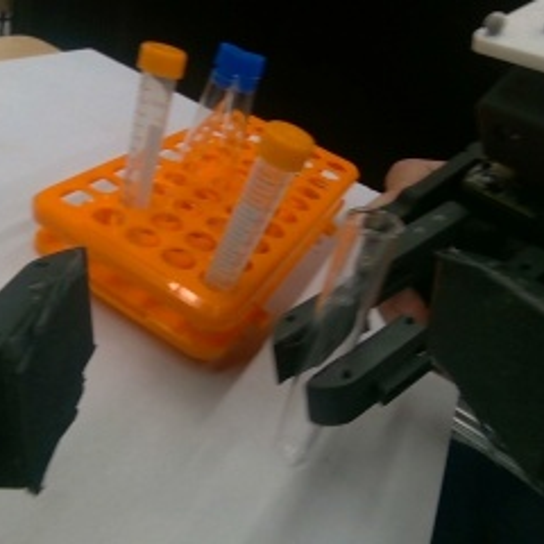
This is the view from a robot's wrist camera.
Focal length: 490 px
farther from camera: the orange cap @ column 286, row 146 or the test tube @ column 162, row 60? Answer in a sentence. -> When the orange cap @ column 286, row 146 and the test tube @ column 162, row 60 are compared by camera distance, the farther is the test tube.
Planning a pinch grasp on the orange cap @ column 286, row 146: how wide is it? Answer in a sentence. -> The physical width of the orange cap @ column 286, row 146 comes out to 1.8 cm.
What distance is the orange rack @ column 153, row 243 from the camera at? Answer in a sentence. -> The estimated depth of the orange rack @ column 153, row 243 from the camera is 25.8 cm.
